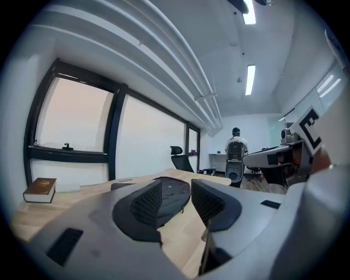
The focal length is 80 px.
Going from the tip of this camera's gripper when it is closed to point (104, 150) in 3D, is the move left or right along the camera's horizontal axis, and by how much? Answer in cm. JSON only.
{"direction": "left", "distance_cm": 74.4}

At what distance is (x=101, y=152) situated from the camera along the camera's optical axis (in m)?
0.672

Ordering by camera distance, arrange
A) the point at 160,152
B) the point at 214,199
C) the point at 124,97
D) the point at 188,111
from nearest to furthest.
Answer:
the point at 214,199 < the point at 124,97 < the point at 160,152 < the point at 188,111

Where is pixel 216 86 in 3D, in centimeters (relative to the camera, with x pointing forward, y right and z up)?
(226.7, 130.8, 173.6)

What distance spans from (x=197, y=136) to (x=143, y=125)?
203.8cm

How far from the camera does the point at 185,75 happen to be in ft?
3.007

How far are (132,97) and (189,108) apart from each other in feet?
3.631

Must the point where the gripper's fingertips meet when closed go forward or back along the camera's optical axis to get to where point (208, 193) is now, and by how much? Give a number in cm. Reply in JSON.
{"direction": "back", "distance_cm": 3.7}

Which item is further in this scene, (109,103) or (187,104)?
(187,104)

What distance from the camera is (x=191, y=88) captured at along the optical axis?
1.182 meters

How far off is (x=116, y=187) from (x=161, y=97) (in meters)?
1.182

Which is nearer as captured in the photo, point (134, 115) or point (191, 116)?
point (134, 115)

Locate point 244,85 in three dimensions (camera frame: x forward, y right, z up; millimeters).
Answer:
(1868, 2157, 1710)

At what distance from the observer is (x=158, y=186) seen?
96 millimetres

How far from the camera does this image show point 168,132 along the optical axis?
5.229 ft

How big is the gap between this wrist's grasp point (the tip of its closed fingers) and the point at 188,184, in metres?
0.452

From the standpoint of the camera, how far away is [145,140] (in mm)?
1168

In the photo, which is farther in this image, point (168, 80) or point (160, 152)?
point (160, 152)

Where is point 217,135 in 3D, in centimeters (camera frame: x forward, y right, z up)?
(323.4, 174.6, 18.7)

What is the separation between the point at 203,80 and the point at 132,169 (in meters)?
1.553

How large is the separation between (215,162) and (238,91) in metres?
2.745

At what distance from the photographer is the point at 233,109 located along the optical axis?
3039 millimetres

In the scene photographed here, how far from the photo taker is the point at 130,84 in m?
0.825

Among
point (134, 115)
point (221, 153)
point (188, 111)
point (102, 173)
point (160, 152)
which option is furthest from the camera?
point (221, 153)

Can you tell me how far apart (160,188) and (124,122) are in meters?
1.071

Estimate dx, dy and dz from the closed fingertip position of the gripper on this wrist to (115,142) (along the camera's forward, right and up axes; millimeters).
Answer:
(645, -649, 26)

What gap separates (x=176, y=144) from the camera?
5.966ft
